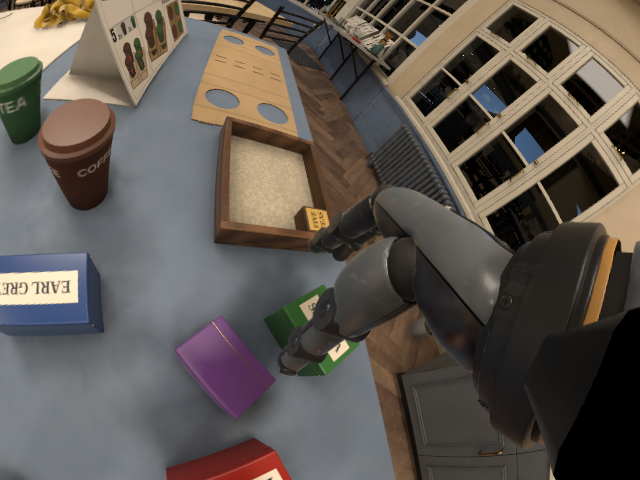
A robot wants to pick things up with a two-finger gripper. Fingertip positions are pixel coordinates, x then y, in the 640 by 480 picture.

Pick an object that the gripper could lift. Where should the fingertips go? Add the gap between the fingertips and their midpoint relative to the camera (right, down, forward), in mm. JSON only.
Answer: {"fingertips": [[191, 392], [247, 344]], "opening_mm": 77, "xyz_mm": [-95, 122, 204]}

